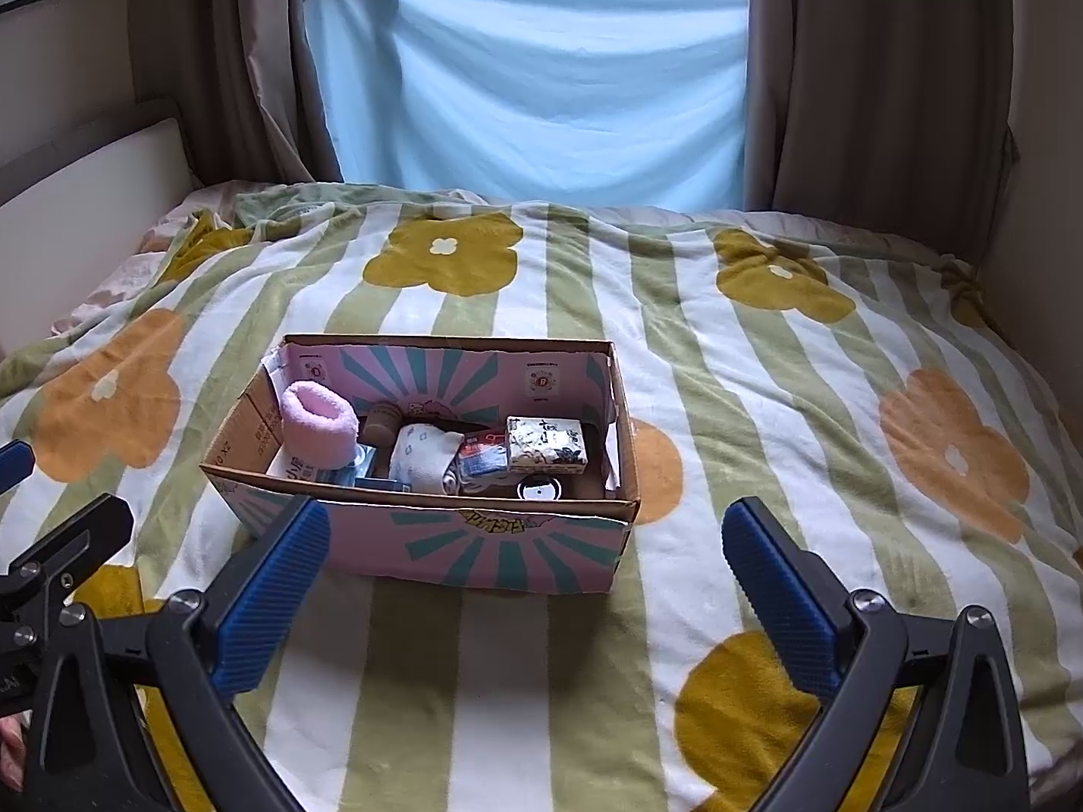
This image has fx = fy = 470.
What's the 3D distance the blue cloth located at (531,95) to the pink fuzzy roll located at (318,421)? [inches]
37.8 inches
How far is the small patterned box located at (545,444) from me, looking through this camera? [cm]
37.0 centimeters
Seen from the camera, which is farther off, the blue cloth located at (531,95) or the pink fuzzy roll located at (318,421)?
the blue cloth
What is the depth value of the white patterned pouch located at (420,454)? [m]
0.380 meters
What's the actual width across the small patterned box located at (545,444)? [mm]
64 millimeters
